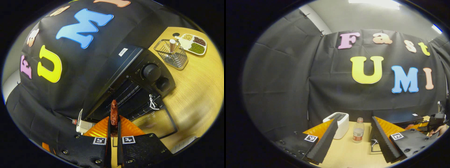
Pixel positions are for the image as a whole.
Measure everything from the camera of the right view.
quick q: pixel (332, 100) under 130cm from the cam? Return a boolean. True
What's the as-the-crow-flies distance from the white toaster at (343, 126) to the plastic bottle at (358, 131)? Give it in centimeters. 12.9cm.
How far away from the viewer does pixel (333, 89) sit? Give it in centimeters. 77.7cm.
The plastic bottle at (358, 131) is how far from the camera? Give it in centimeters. 32.8cm.
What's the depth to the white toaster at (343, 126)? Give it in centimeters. 42.9cm.
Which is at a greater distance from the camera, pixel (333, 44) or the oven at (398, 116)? Pixel (333, 44).
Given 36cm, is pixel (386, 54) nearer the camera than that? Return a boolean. False
